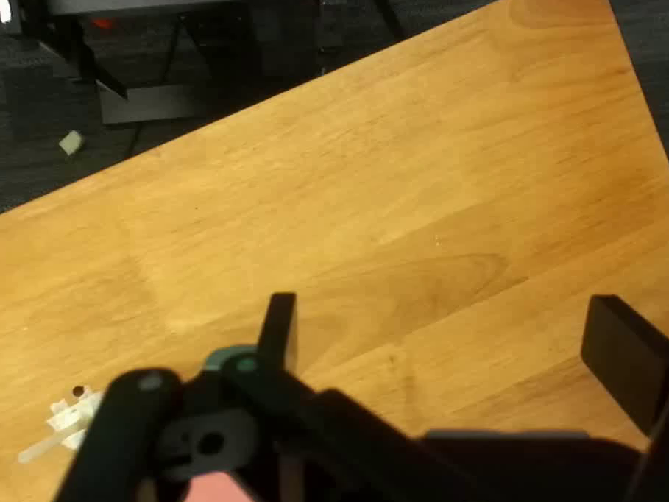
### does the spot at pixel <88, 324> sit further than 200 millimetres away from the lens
yes

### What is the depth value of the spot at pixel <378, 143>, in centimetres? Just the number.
43.5

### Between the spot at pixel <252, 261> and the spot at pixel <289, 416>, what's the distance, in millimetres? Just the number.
348

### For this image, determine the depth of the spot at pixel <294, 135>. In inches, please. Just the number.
16.9

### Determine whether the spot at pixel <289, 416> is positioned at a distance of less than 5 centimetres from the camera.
no

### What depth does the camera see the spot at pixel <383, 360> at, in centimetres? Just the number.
44.6

